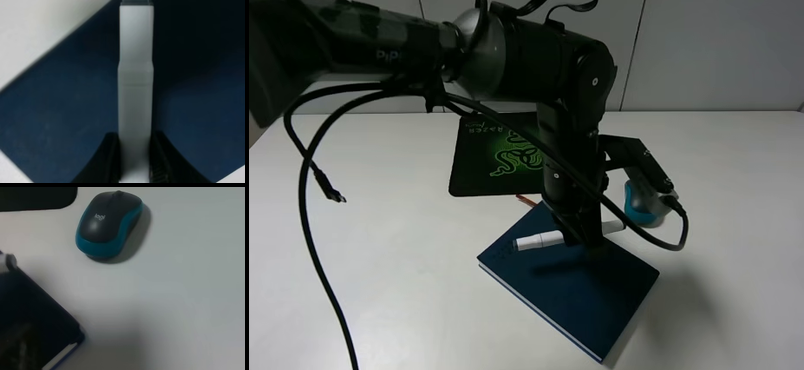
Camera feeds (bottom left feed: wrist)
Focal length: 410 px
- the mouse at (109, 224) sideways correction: 8 cm to the left
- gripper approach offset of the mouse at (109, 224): 31 cm
